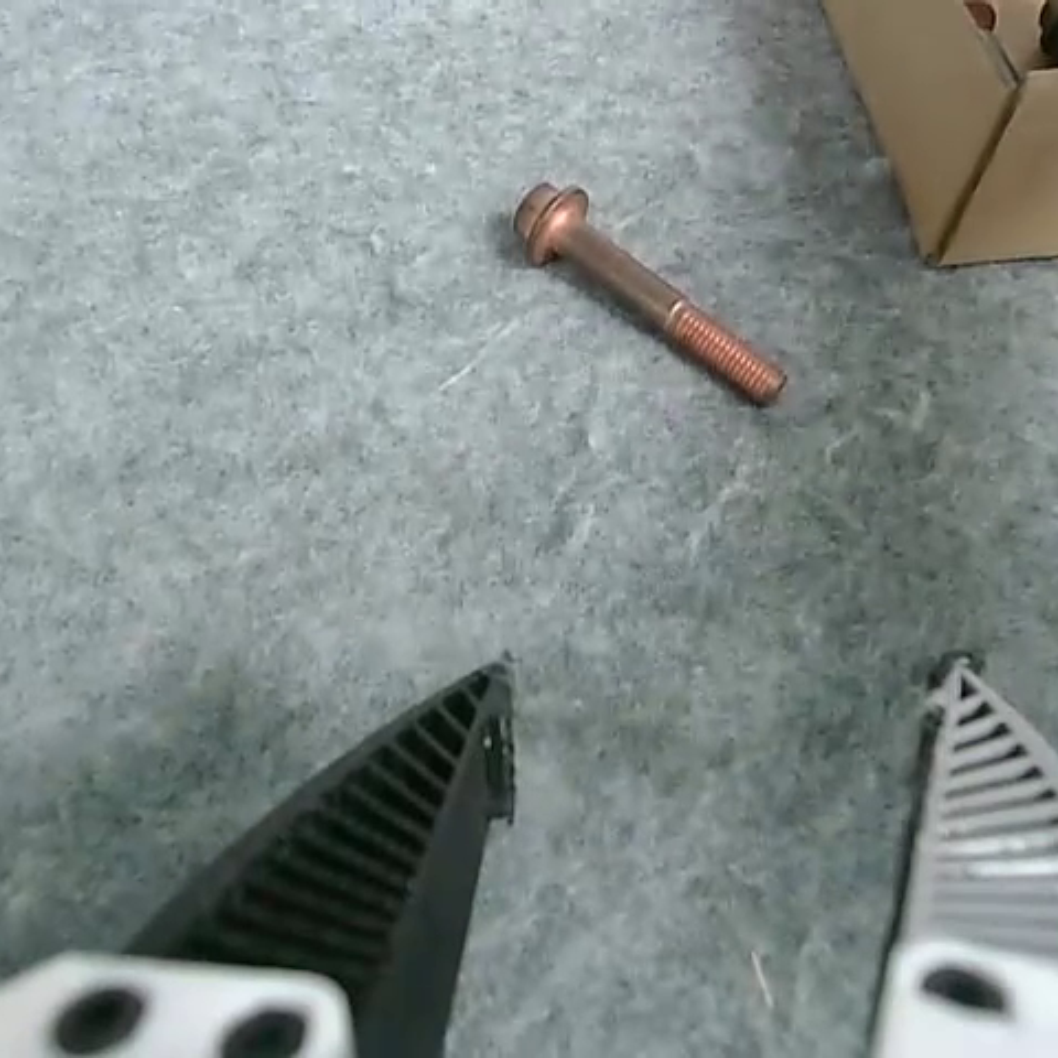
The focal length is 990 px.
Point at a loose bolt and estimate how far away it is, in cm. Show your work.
Pixel: (646, 289)
Edge pixels: (523, 196), (750, 399)
Size in pixels = sqrt((750 - 523)**2 + (399 - 196)**2) = 305 px
Actual size ~ 7.4 cm
Distance from the camera = focal length * actual size / size in pixels = 990 * 7.4 / 305 = 24.0 cm
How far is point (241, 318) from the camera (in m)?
0.237
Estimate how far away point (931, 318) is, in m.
0.240
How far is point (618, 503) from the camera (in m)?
0.212
